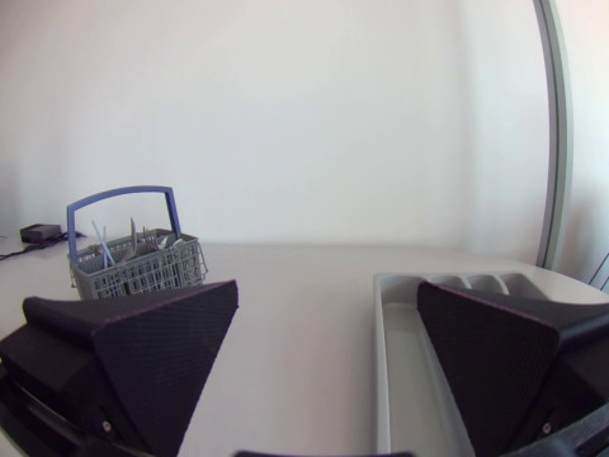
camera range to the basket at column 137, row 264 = 37.5 centimeters
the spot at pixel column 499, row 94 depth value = 65.2 centimeters
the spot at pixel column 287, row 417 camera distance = 25.3 centimeters
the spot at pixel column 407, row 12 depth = 62.2 centimeters
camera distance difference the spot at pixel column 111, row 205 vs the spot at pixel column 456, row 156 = 15.5 centimeters
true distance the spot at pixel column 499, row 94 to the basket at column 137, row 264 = 98.4 centimeters
